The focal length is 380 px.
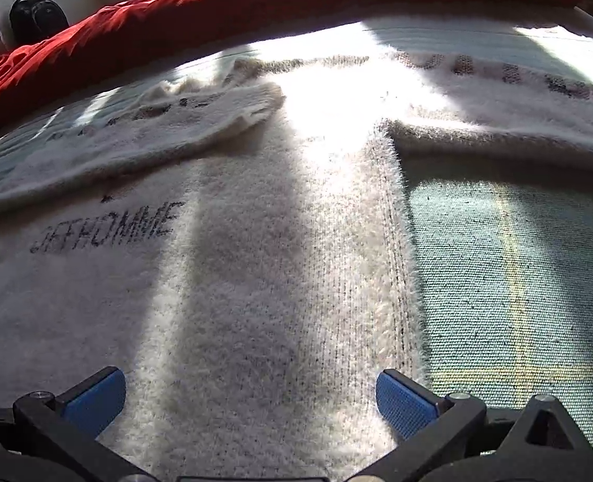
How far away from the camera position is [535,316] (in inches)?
6.20

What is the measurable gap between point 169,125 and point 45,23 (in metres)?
1.77

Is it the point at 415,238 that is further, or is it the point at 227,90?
the point at 227,90

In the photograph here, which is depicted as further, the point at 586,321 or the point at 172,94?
the point at 172,94

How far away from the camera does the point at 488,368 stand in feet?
0.48

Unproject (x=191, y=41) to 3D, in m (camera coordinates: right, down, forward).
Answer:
(-0.201, -0.415, 0.706)

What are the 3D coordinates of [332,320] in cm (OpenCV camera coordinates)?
(1.7, 3.5, 17.3)

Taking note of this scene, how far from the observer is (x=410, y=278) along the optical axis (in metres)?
0.18

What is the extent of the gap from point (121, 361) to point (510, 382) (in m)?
0.19

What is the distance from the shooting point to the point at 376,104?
27.6 centimetres

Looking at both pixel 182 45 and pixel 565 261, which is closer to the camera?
pixel 565 261

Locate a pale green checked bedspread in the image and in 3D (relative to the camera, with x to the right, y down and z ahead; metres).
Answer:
(527, 289), at (0.116, 0.020, 0.169)

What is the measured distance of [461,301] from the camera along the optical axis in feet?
0.56

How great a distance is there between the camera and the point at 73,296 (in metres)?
0.23

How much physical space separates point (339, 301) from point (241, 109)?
22.6cm

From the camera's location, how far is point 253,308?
18.6cm

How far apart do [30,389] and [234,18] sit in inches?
28.57

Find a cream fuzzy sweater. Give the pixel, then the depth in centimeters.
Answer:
[266,289], 19.3 centimeters

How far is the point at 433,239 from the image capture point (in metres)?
0.20
